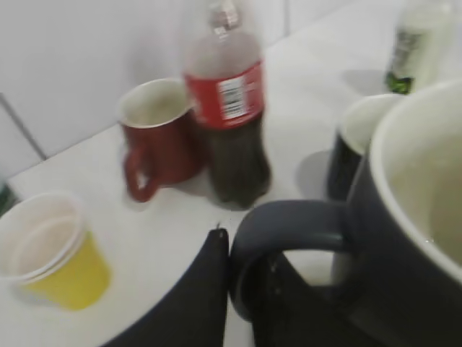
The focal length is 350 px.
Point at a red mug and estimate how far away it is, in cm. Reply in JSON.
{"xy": [146, 130], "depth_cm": 32.1}
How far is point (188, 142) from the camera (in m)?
0.341
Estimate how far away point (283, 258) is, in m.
0.096
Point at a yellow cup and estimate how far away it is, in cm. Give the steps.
Pixel: (37, 254)
Endpoints: (24, 201), (71, 309)
Size in the image = √((71 - 24)² + (309 - 201)²) = 118 px
Actual size ≈ 9.5 cm
Distance from the camera = focal length · actual size / size in the image = 350 · 9.5 / 118 = 28.2 cm
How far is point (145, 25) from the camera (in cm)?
42.7
